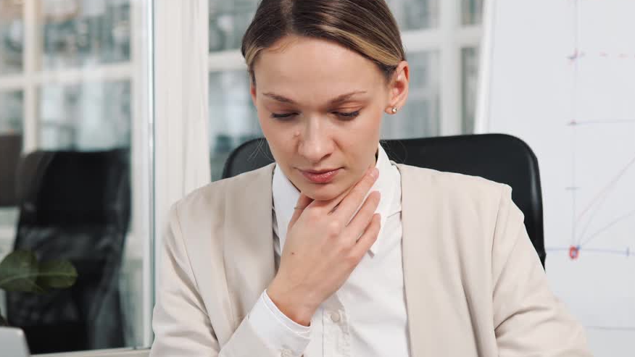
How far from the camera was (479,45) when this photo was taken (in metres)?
2.24

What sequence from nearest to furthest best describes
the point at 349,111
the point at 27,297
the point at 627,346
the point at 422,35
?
the point at 349,111 → the point at 627,346 → the point at 27,297 → the point at 422,35

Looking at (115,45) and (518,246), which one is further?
(115,45)

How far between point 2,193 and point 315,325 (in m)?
1.18

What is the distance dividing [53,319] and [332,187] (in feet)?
3.88

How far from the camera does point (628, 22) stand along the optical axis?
1.72 m

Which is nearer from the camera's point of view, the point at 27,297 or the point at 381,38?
the point at 381,38

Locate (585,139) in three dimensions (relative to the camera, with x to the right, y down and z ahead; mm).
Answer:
(581, -85, 1734)

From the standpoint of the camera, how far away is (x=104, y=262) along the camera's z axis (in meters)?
2.05

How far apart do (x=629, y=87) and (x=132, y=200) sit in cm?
123

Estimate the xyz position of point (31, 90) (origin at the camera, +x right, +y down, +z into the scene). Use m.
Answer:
(-0.73, -0.23, 2.00)

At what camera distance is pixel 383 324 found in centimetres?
111

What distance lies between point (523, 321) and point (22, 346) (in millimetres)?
716

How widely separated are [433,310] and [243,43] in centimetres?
47

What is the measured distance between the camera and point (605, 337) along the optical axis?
1.67 metres

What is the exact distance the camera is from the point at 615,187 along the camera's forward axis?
1.70 meters

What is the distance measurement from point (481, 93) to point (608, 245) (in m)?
0.44

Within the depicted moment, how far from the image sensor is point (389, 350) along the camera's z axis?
3.60 ft

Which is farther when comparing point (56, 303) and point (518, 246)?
point (56, 303)

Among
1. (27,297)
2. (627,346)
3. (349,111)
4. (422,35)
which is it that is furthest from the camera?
(422,35)

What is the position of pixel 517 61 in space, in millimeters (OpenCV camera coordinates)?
(455, -266, 1817)

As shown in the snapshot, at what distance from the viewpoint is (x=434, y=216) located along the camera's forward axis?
1.16 metres

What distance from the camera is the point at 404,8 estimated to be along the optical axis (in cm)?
235
